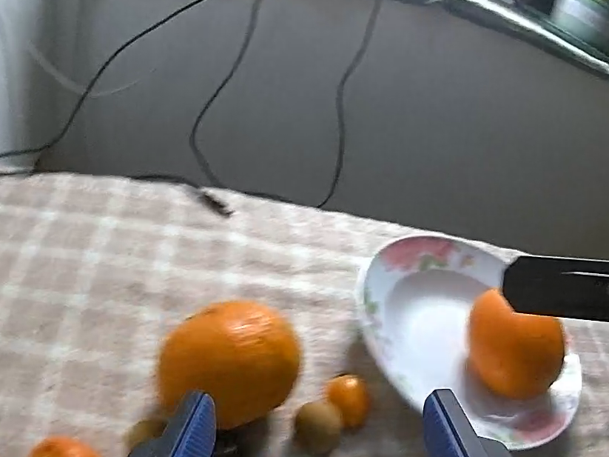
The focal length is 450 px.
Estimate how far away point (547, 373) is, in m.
0.258
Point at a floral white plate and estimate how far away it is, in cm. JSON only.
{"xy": [402, 307], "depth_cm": 31.5}
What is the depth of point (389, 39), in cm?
51.7
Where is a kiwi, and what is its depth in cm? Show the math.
Location: (317, 425)
Edges: (293, 428), (342, 428)
Apparent size = 342 - 293 = 49 px
Physical size: about 2.6 cm
Distance = focal length * physical size / apparent size = 450 * 2.6 / 49 = 23.9 cm
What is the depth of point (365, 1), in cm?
47.7
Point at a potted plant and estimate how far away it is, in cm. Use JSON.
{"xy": [594, 4], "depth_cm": 52.2}
